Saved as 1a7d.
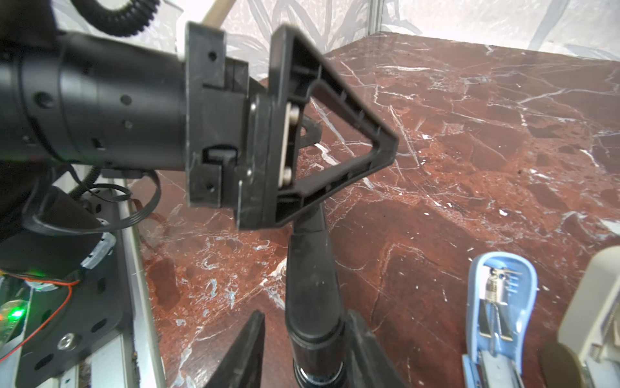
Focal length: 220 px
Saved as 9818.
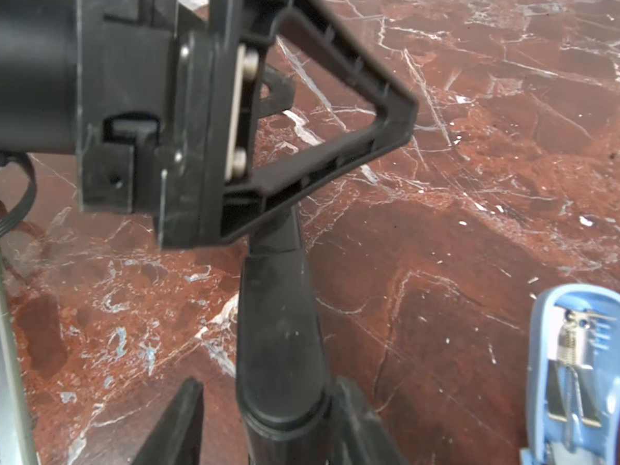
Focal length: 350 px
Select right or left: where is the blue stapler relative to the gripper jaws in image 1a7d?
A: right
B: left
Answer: A
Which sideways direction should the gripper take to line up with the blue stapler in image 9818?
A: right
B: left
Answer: A
